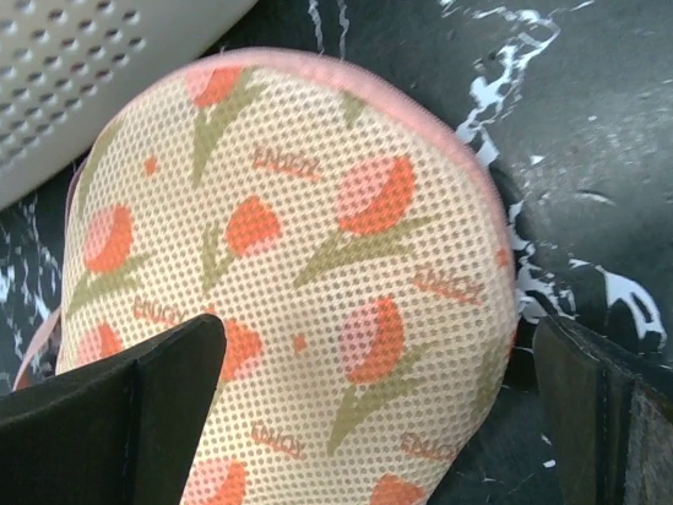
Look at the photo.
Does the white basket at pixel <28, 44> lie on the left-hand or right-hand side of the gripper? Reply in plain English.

Measured against the claw, the white basket at pixel <28, 44> lies left.

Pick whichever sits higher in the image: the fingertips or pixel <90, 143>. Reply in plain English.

Pixel <90, 143> is higher in the image.

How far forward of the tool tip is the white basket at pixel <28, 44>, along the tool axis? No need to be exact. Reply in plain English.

The approach-axis offset between the TCP and the white basket at pixel <28, 44> is 8 cm.

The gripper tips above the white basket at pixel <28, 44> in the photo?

No.

